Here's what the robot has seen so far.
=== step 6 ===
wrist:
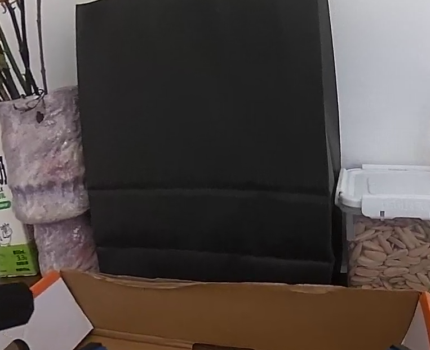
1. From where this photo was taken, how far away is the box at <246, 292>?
31.2 cm
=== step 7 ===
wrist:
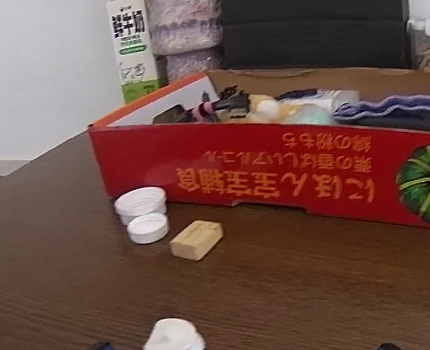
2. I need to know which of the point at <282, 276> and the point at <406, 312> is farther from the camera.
the point at <282, 276>
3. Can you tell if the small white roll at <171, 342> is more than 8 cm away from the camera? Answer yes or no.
yes
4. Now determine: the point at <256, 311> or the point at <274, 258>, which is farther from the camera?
the point at <274, 258>
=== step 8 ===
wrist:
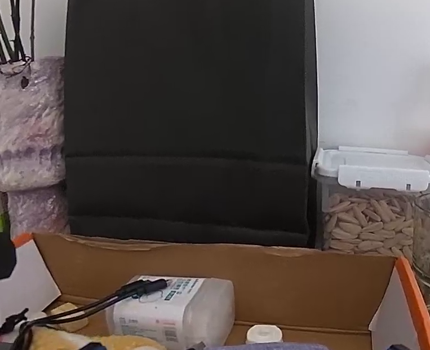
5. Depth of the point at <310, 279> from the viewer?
30.1 cm
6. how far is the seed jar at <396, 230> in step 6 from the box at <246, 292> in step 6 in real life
13.5 cm
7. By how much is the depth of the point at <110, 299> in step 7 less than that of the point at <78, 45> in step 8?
15.9 cm
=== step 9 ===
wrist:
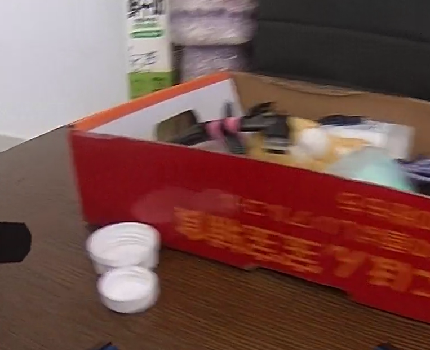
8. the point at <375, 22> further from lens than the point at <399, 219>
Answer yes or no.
yes
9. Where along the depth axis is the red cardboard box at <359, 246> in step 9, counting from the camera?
18.8 cm
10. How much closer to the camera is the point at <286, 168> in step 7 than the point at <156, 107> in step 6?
9.8 cm
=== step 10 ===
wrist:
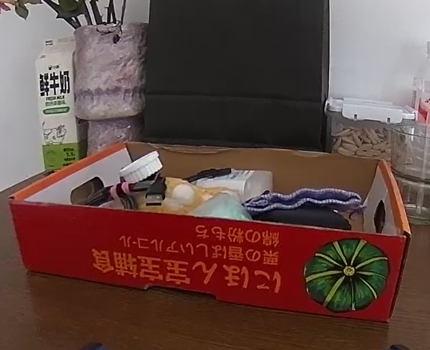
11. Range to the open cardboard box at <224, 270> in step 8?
31.7 cm
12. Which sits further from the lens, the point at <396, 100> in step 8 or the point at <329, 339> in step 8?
the point at <396, 100> in step 8
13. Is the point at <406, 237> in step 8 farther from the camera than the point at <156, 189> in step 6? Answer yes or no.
no
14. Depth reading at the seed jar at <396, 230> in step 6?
32.4 cm
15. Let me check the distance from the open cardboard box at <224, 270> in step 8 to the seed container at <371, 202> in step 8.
13.6 cm
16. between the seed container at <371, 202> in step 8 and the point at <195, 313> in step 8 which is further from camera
the seed container at <371, 202> in step 8
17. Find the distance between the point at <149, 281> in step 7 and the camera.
25.5 cm
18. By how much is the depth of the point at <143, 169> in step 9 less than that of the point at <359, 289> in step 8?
5.3 cm
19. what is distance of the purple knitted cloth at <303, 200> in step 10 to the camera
31.1 cm
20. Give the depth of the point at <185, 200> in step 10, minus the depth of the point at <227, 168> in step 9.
14.7 cm
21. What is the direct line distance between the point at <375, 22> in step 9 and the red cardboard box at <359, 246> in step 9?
31.6 cm
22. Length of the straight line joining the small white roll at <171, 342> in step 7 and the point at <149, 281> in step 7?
6.9 cm
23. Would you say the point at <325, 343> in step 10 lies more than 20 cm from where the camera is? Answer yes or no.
yes
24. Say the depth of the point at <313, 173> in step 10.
48.1 cm
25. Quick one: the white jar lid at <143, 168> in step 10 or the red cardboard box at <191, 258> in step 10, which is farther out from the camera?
the white jar lid
